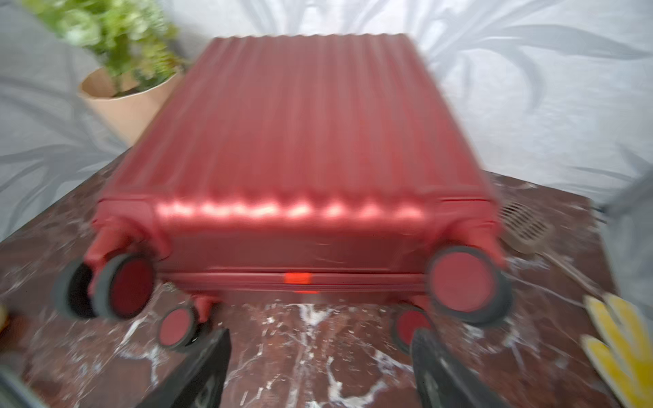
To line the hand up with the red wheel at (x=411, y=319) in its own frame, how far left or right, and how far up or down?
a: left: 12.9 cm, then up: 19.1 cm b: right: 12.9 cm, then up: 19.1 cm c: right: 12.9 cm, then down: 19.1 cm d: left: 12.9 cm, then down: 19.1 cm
c
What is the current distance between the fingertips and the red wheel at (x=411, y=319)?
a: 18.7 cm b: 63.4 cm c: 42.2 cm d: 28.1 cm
d
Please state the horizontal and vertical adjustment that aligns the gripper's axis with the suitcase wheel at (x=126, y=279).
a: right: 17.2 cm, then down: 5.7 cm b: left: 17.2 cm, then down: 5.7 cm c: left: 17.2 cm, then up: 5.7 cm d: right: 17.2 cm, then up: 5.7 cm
b
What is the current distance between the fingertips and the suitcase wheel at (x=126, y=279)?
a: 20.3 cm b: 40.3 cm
a
